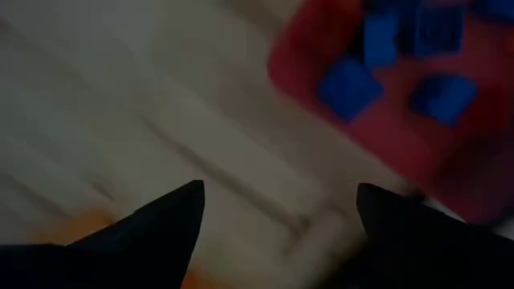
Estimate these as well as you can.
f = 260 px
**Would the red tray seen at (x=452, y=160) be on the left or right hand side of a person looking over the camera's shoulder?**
right

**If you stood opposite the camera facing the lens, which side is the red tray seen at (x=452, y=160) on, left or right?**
left

